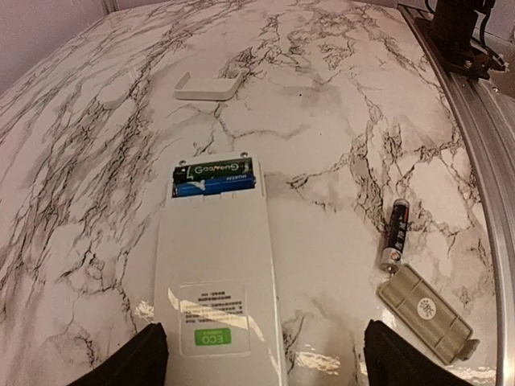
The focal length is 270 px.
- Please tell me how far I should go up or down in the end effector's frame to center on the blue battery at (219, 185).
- Up 1.3 inches
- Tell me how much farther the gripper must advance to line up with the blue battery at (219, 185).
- 2.8 inches
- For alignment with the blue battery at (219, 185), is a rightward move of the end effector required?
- No
